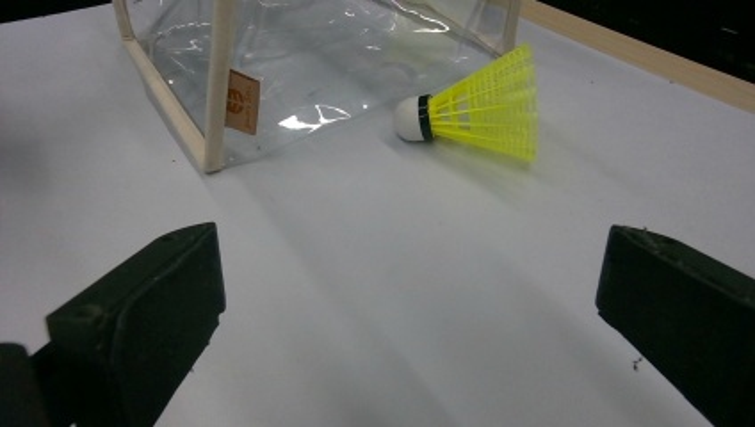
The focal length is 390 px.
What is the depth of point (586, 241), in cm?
19.0
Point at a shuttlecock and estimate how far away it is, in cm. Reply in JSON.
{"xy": [479, 111], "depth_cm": 20.9}
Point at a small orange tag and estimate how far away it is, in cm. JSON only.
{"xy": [241, 102], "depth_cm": 20.4}
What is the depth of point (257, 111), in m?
0.205
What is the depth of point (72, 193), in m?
0.212
